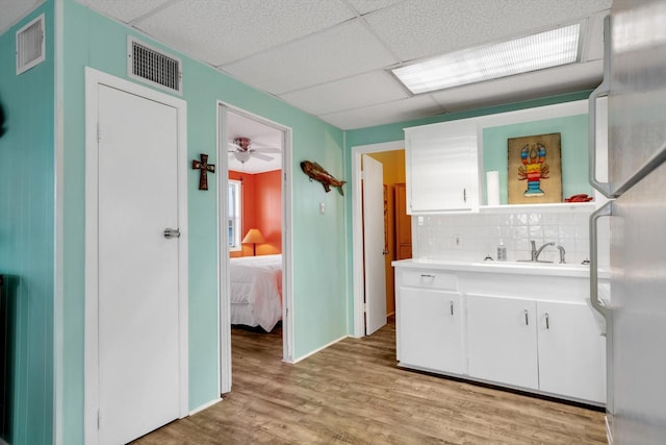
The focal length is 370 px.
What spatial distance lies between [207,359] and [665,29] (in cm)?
270

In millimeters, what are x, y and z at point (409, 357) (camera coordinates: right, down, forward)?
(644, 1139, 3109)

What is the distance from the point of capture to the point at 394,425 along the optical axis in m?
2.25

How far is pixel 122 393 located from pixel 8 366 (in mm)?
667

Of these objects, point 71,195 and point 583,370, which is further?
point 583,370

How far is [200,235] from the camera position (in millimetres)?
2488

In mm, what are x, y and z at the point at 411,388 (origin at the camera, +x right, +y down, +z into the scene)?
(593, 1248, 2785)

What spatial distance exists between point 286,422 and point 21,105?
92.9 inches

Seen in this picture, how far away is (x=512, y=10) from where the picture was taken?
6.46 feet

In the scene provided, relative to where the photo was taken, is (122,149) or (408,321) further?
(408,321)

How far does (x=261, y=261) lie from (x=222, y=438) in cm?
333

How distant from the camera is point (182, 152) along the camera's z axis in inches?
92.7

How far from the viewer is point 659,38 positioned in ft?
1.56

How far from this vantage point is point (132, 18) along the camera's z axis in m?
2.00

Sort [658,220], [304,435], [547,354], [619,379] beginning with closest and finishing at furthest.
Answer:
[658,220], [619,379], [304,435], [547,354]

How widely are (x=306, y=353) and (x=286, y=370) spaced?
1.22 feet

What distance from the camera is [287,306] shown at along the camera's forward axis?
3.33 m

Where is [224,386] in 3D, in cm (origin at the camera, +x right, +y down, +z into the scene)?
(-79, 118, 267)

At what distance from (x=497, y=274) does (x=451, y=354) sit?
74 centimetres

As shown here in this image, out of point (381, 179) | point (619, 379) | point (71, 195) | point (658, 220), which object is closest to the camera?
point (658, 220)

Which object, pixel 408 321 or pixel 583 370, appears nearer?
pixel 583 370

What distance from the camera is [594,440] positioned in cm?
206

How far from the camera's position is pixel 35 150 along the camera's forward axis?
1914mm
